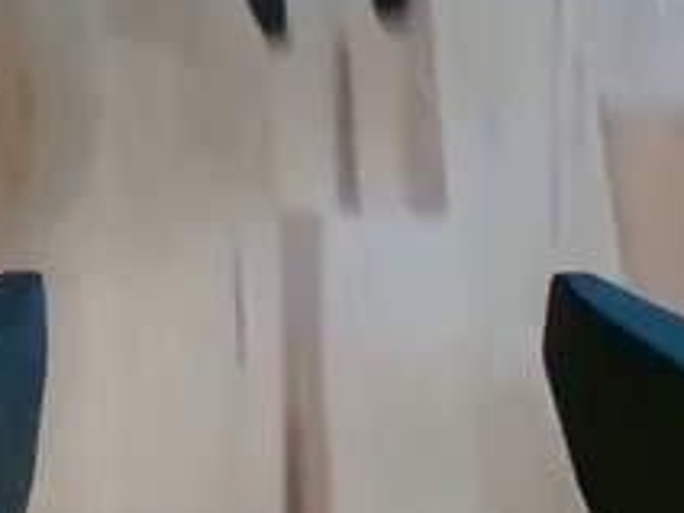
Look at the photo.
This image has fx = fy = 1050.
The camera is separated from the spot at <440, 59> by 28.0 cm.
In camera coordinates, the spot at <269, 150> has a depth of 26.0 cm.
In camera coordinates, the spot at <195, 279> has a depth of 24.5 cm.
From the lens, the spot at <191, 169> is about 25.3 cm away.
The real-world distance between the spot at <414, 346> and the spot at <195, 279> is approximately 5.4 cm.
